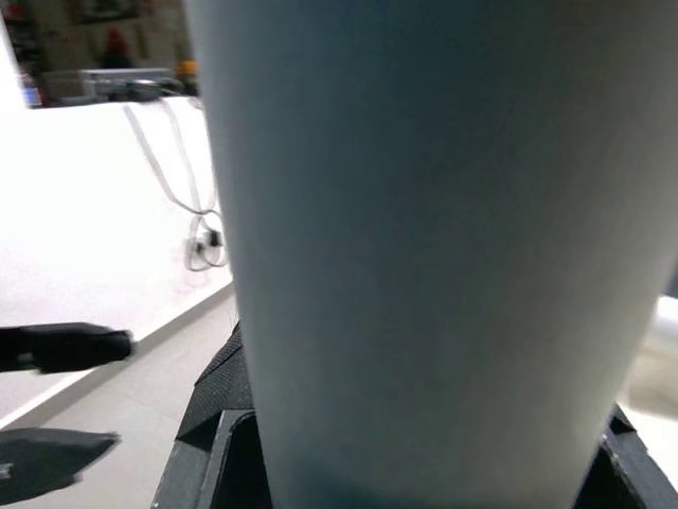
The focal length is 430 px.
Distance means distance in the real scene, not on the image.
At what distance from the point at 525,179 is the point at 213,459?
5.5 centimetres

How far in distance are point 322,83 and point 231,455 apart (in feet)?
0.173

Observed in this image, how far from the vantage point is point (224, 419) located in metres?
0.065

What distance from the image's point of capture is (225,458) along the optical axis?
6.1cm

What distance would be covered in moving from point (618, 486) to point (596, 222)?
1.66 inches

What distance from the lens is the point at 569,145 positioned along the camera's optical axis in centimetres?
4.1

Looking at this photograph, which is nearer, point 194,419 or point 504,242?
point 504,242

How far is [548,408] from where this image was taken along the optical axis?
5.4 cm

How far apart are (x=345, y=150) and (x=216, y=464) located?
0.047m

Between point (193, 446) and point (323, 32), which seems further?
point (193, 446)

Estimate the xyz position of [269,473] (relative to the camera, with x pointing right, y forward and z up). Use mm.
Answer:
(-11, 65, -34)

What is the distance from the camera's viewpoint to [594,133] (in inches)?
1.61

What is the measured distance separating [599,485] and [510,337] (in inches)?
1.39

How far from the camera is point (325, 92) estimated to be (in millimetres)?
42

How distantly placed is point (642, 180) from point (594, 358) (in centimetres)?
2.2

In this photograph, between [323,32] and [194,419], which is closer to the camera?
[323,32]

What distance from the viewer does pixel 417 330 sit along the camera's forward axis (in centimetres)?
4.9

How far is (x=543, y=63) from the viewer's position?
0.127 feet

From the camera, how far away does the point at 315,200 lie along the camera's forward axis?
1.81 inches

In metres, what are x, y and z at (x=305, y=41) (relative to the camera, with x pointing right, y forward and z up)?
(-0.003, 0.041, 0.020)

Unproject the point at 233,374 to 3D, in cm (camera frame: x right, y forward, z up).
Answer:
(-1.9, 7.4, -2.2)
